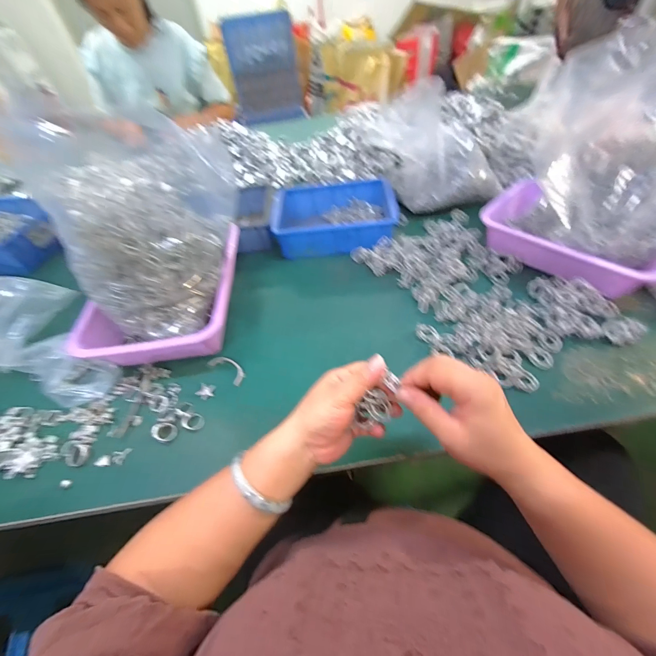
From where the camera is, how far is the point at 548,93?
0.590 meters

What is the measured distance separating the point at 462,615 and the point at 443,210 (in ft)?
2.124

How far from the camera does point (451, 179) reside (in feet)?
2.038

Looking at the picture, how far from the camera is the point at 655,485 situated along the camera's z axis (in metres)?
1.193

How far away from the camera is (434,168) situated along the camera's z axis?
2.028 ft

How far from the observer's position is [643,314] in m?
0.458

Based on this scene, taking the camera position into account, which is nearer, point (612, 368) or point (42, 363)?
point (612, 368)

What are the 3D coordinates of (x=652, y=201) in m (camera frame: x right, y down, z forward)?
(0.437, -0.170, 0.406)

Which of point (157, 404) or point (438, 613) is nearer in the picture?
point (438, 613)

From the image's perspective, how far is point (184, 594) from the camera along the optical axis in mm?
245

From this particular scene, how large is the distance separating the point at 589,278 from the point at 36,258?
1.099 m

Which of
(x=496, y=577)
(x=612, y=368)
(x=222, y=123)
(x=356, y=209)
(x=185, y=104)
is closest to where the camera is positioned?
(x=496, y=577)

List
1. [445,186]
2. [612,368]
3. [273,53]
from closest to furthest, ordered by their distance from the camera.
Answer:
[612,368] → [445,186] → [273,53]

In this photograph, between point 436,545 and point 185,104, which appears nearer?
point 436,545

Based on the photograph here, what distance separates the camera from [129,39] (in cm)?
91.1

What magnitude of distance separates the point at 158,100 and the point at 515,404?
143.1 centimetres

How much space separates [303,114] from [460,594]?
2.643m

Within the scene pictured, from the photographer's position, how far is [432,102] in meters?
0.595

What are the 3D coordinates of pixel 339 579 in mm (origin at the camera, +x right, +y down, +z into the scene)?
(8, 178, 214)

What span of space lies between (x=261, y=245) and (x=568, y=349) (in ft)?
1.862

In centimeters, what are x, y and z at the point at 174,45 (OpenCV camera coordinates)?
(-51.4, -94.5, 100.9)

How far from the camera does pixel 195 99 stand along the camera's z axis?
110.5cm

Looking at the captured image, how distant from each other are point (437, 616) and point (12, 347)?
26.80 inches
